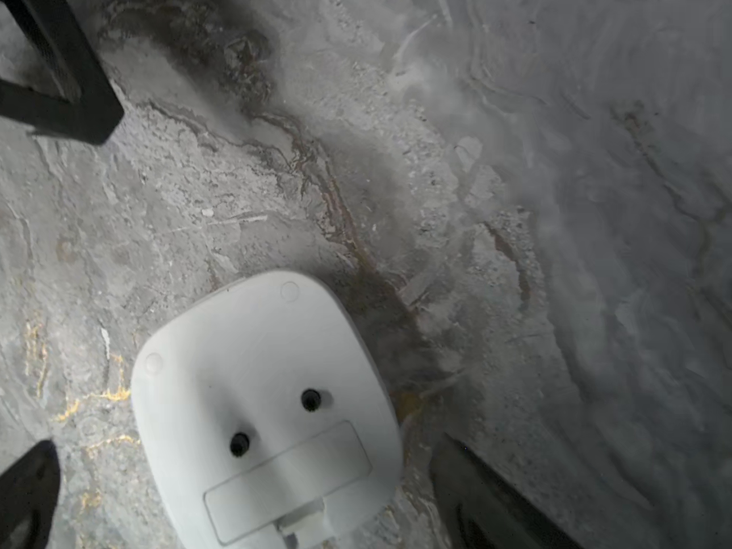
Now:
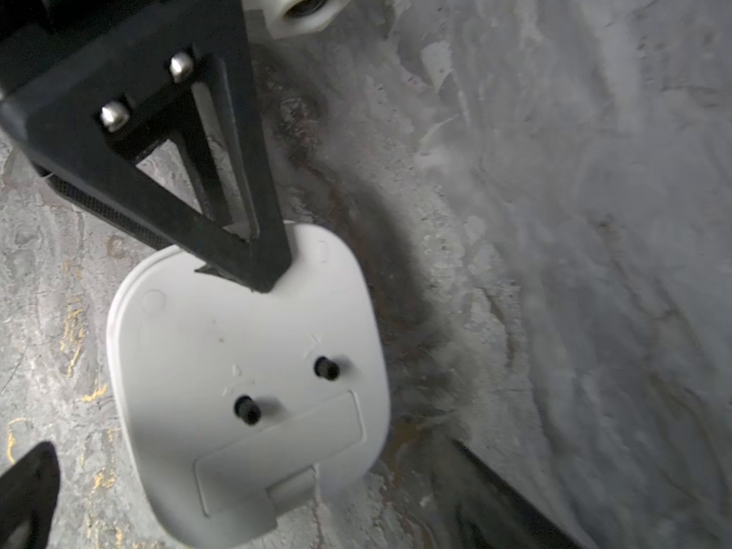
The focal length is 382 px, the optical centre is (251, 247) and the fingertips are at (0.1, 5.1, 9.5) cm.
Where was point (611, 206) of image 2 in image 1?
[640, 91]
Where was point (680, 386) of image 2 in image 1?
out of view
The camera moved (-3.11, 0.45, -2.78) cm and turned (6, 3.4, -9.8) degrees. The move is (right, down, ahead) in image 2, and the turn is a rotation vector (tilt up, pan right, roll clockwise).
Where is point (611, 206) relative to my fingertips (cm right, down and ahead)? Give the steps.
Match in image 1: (640, 91)
Lens distortion: small
With the camera's turn undone = (640, 91) rotated by (-6, -3.4, 9.8) degrees = (603, 203)
Disparity in x = 603 - 611 = -8 px, too small to triangulate
Estimated depth ≈ 22.0 cm
Right of the camera ≈ 20.9 cm
Down from the camera ≈ -2.2 cm
Offset = (right, down, depth) - fingertips = (20.9, -2.2, 22.0) - (0.1, 5.1, 9.5) = (20.8, -7.3, 12.5) cm
Between the fingers? no
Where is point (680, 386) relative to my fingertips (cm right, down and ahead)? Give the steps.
Match in image 1: out of view, so can't triangulate
Estimated depth ≈ 19.2 cm
Right of the camera ≈ 21.6 cm
Down from the camera ≈ 6.6 cm
Offset = (right, down, depth) - fingertips = (21.6, 6.6, 19.2) - (0.1, 5.1, 9.5) = (21.5, 1.5, 9.7) cm
Between the fingers? no
